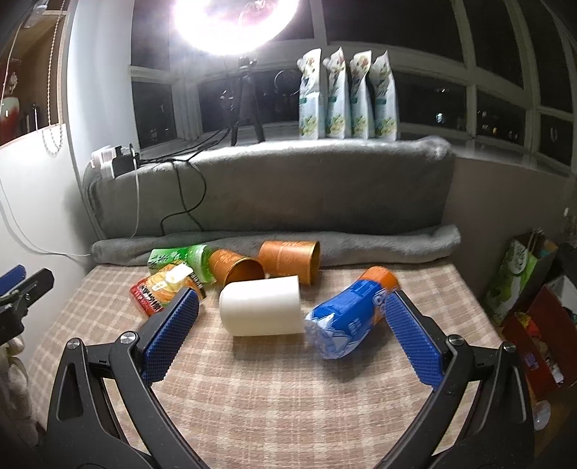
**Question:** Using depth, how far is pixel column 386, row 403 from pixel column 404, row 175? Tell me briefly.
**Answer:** ~34.6 cm

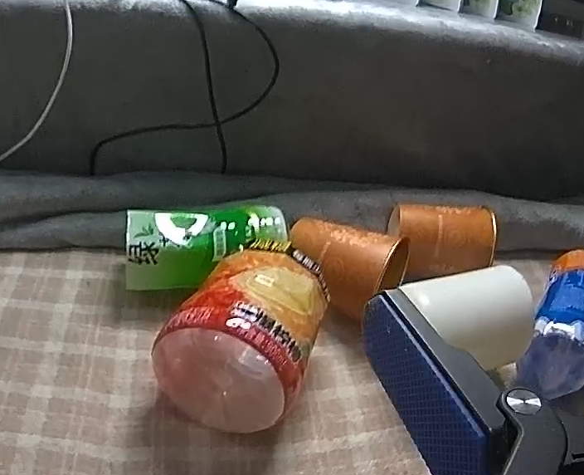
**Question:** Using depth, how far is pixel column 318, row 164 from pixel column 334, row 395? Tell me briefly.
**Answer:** ~20.7 cm

